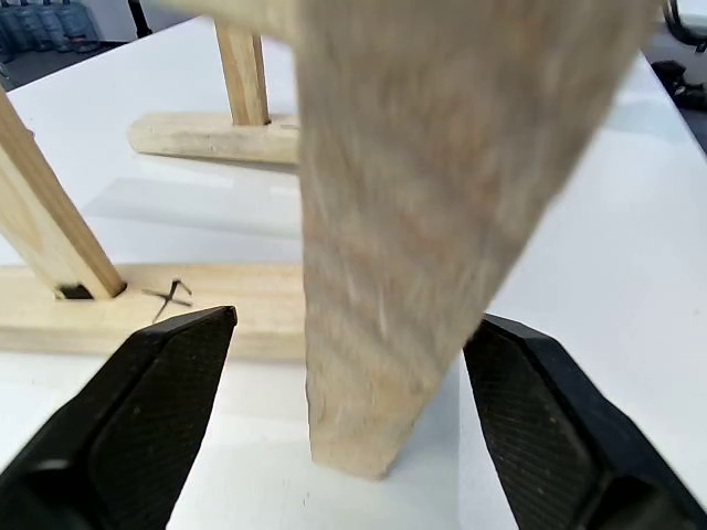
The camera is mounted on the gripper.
**Depth to the point at (517, 383), please. Answer in centimetres.**
6.7 centimeters

**Given the point at (51, 274) and the point at (536, 340), return the one farther from the camera.**
the point at (51, 274)

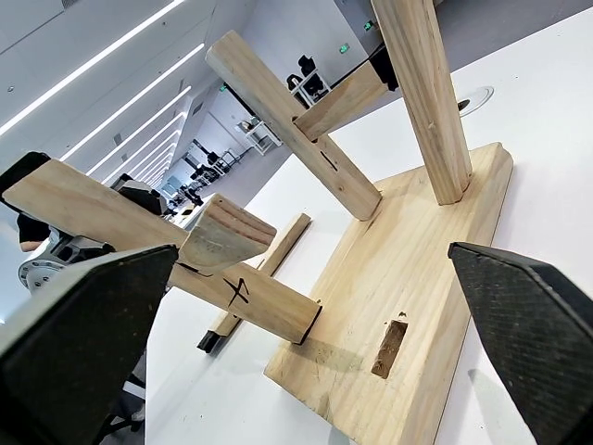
**Depth to the point at (273, 122), please. Answer in centimetres.**
24.3 centimeters

**Given the point at (233, 254) and the point at (572, 79), return the one farther from the camera.**
the point at (572, 79)

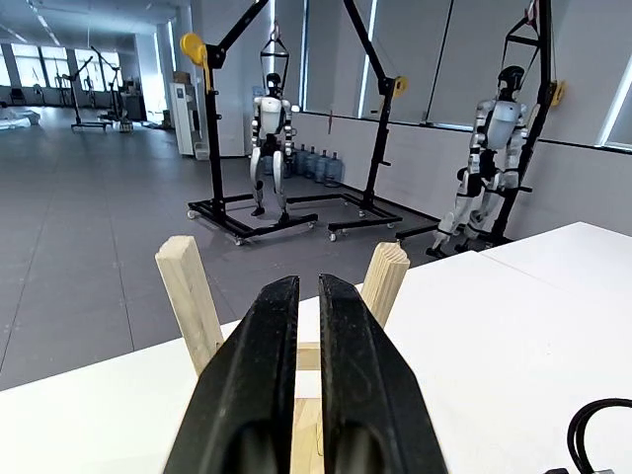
**Depth to the point at (483, 201), please. Answer in centimetres.**
205.7 centimeters

**Given the point at (477, 171) and the point at (210, 370), return the one farther from the camera.**
the point at (477, 171)

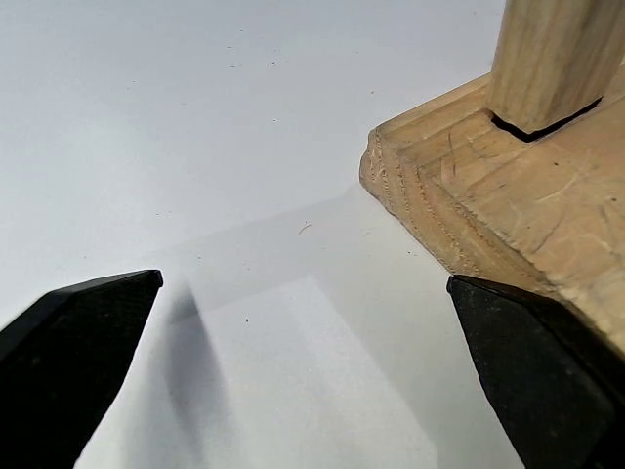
**Depth to the point at (503, 379), please. Answer in centimetres.**
7.1 centimeters

